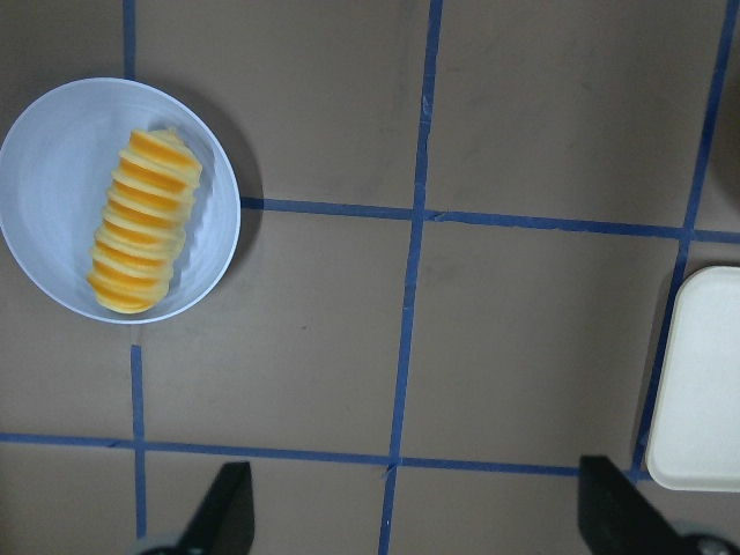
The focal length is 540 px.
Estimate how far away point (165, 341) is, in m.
0.49
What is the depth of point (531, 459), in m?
0.52
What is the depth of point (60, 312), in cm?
48.8
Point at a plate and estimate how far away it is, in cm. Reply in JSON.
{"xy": [63, 145], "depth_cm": 44.9}
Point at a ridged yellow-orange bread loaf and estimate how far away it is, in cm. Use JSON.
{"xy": [140, 236], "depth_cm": 42.5}
